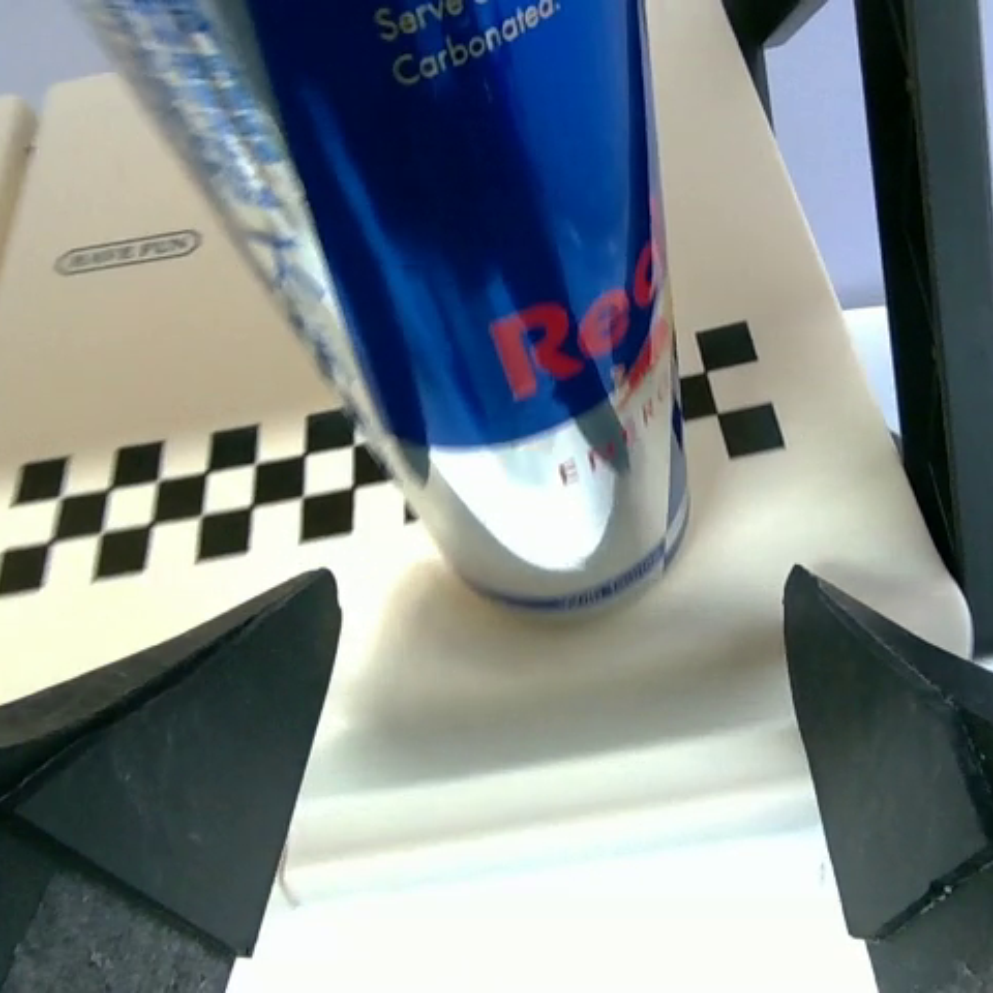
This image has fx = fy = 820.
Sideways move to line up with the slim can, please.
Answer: 0.008 m left
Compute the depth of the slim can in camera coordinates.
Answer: ~0.071 m
